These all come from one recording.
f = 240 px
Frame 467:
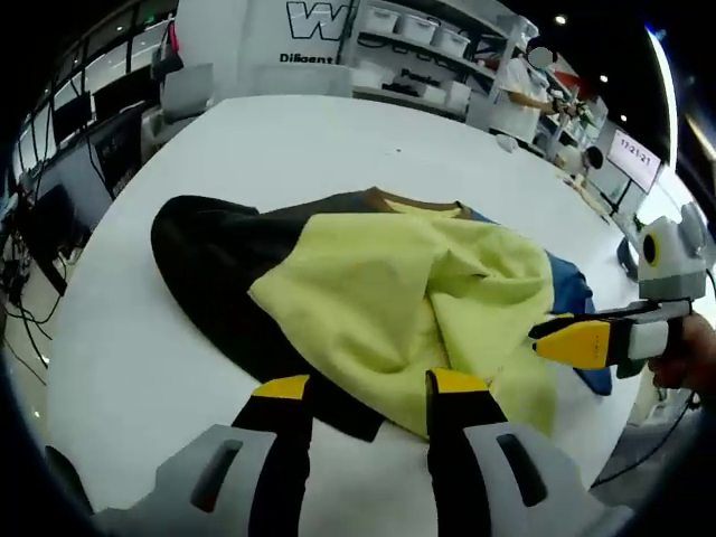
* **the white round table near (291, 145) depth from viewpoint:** 342 millimetres
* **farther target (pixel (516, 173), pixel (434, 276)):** pixel (516, 173)
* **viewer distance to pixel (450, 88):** 1759 millimetres
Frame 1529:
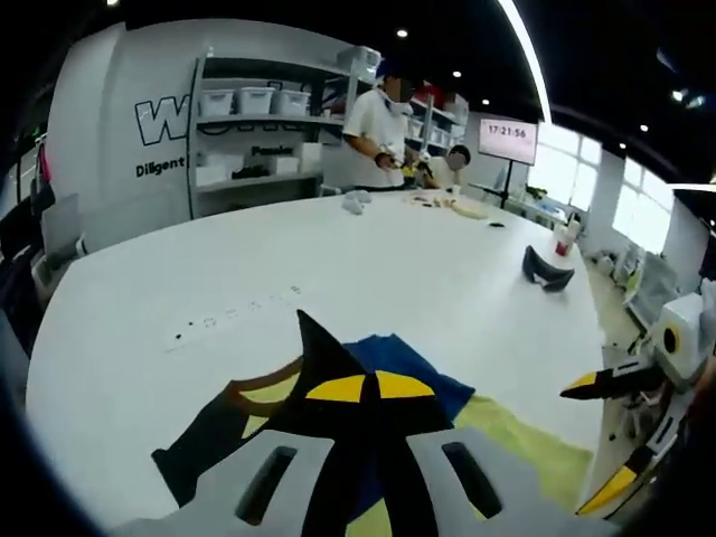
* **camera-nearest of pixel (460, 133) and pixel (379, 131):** pixel (379, 131)
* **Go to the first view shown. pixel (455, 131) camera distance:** 715 millimetres
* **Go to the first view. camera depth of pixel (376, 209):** 248 millimetres
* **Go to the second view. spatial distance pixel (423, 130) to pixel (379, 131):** 2323 millimetres
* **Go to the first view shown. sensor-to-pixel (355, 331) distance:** 131 millimetres
